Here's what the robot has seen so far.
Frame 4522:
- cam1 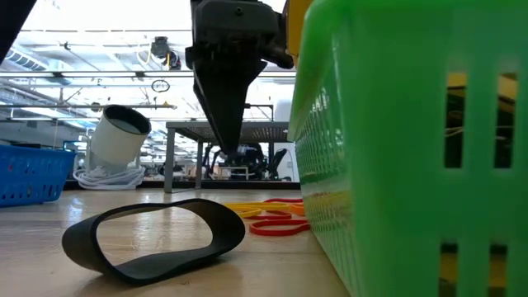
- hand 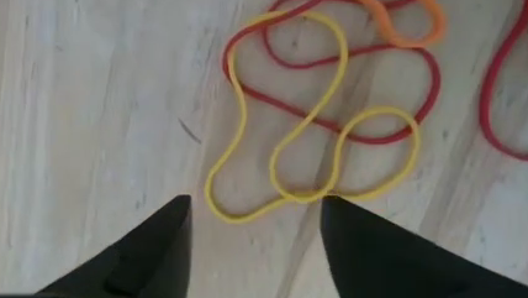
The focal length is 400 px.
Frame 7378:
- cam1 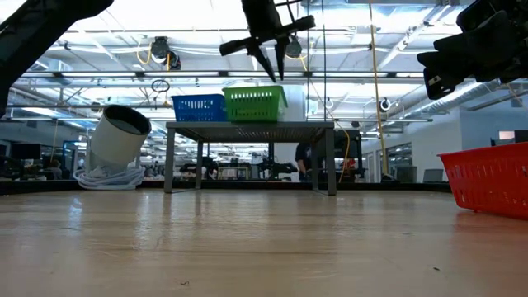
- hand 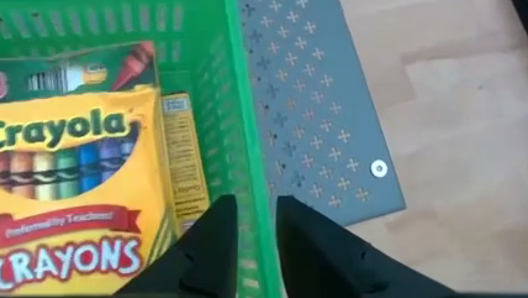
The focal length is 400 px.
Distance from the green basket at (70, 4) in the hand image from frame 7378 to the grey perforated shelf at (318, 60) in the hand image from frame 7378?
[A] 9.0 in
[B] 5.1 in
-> B
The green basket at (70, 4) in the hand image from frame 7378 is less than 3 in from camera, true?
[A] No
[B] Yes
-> A
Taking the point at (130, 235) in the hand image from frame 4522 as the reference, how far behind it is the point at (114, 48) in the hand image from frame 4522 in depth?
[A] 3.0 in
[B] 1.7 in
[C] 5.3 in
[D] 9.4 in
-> A
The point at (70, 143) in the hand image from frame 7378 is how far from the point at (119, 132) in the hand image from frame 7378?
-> 0.7 in.
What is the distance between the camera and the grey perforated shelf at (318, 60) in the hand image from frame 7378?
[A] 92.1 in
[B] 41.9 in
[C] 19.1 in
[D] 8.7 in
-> D
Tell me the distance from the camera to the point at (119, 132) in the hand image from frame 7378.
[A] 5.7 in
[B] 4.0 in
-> A
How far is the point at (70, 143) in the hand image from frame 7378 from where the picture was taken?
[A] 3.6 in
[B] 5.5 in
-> B
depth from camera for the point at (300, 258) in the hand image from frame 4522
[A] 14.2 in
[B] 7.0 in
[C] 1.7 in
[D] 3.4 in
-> B
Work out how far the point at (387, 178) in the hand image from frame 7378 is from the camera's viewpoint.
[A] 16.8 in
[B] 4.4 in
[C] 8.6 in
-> C
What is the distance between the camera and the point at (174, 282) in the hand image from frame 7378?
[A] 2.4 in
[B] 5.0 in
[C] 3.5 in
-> A
